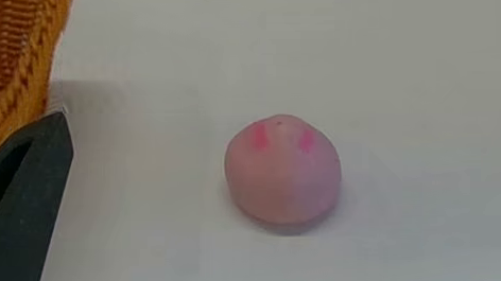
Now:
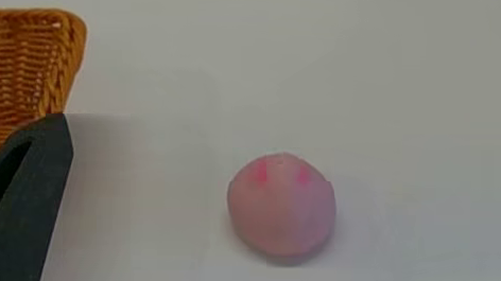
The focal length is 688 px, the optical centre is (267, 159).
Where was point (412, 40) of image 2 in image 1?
[419, 4]
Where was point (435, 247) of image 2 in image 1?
[447, 216]
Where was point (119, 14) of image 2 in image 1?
out of view
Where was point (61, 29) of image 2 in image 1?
out of view
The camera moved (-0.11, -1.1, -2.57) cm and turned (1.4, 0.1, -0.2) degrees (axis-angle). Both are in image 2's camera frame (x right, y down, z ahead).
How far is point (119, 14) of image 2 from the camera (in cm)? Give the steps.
In image 1: out of view, so can't triangulate
Depth by eye ≈ 62.5 cm
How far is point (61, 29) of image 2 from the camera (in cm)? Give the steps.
In image 1: out of view, so can't triangulate
Depth by eye ≈ 43.6 cm
